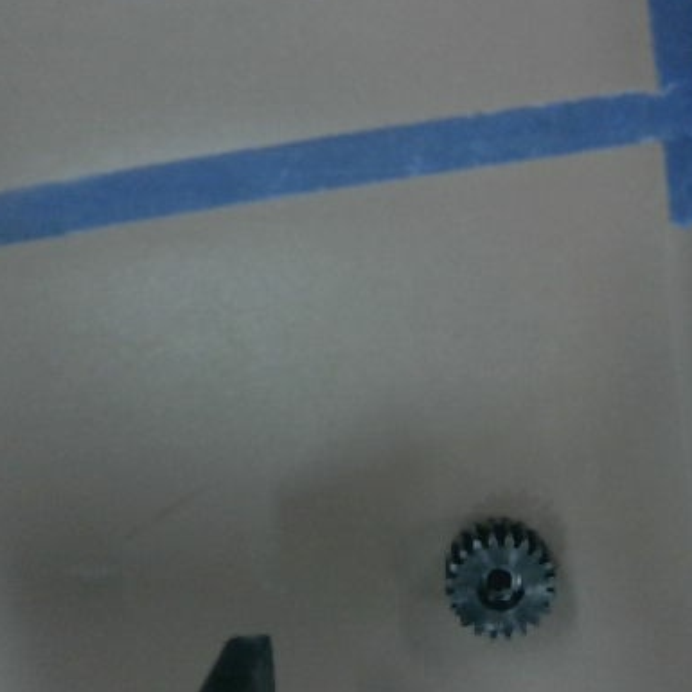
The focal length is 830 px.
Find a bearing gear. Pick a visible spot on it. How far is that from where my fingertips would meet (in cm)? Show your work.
Where the fingertips would meet: pixel (522, 651), depth ≈ 16.0 cm
Bearing gear: pixel (498, 565), depth ≈ 16.6 cm
Ahead = object depth − fingertip depth = 16.6 − 16.0 = 0.6 cm
Right of the fingertips ≈ -0.4 cm
Down from the fingertips ≈ -1.5 cm
Distance = √(ahead² + right² + down²) = √(0.6² + (-0.4)² + (-1.5)²) = 1.7 cm
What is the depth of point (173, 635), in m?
0.175
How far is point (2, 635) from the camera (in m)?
0.174
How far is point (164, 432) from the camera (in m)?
0.168
